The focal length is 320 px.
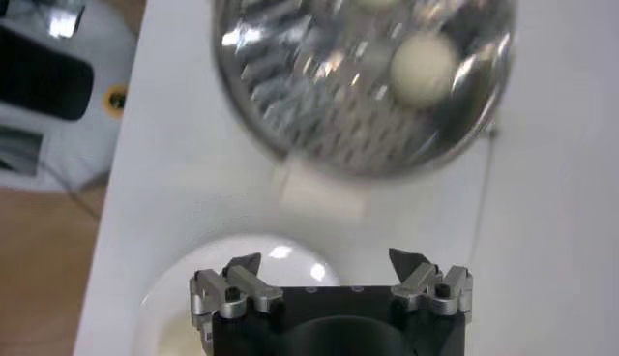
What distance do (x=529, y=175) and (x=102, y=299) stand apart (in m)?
0.705

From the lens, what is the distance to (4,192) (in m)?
1.064

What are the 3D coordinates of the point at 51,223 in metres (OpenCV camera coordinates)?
(-0.905, 0.139, 1.096)

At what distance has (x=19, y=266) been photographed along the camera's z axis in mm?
1077

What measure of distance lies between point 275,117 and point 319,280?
0.887 feet

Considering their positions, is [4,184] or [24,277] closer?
[4,184]

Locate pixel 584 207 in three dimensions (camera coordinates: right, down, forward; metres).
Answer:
(0.488, 0.042, 0.564)

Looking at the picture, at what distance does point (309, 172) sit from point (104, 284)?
34.3cm

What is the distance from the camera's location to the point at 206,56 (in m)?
0.455

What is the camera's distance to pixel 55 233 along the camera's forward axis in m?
1.100

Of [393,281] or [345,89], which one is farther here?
[393,281]

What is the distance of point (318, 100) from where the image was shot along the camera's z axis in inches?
13.49

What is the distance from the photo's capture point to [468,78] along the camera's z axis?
334 millimetres

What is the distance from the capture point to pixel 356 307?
15.2cm

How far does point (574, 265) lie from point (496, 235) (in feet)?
0.541

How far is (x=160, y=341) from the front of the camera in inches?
17.18

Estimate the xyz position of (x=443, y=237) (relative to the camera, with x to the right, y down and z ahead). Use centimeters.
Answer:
(22.6, 9.2, 54.6)

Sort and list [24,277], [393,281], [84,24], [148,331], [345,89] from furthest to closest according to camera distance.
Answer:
[24,277]
[84,24]
[393,281]
[148,331]
[345,89]

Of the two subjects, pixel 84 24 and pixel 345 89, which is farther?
pixel 84 24

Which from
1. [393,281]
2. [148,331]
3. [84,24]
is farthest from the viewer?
[84,24]

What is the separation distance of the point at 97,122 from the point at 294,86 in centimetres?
79.9

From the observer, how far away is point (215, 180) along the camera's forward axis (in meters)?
0.458

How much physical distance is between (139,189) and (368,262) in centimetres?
35.7
